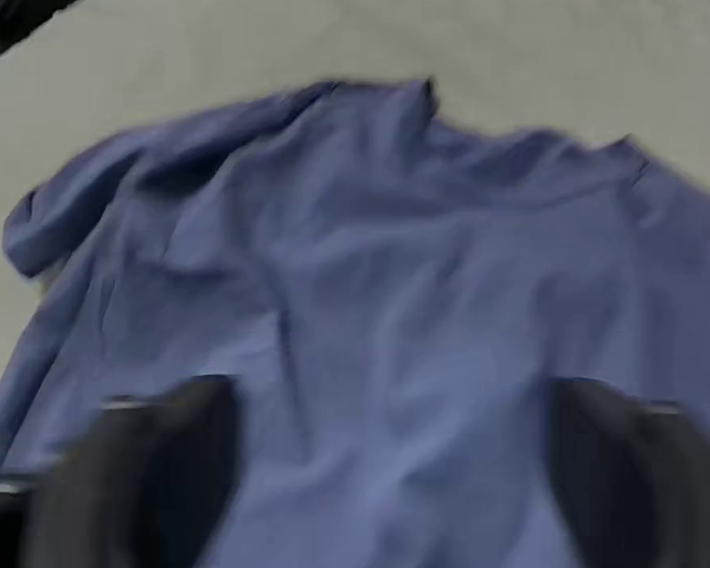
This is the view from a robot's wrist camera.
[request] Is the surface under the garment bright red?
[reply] No, it's a pale beige-grey.
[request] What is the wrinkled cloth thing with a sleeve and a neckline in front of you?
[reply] It's a shirt laid out on a flat surface.
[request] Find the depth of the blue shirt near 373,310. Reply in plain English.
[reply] Depth: 240 millimetres.
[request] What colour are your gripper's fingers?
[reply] My gripper's fingers are dark grey to black.
